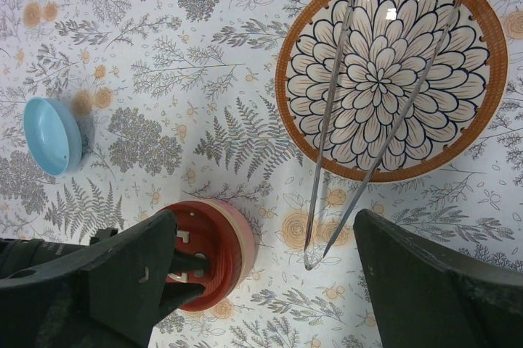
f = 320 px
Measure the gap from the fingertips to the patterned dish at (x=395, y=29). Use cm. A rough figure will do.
27 cm.
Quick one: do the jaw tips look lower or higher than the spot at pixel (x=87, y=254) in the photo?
Higher.
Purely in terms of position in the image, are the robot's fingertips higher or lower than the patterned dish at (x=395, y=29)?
Lower.
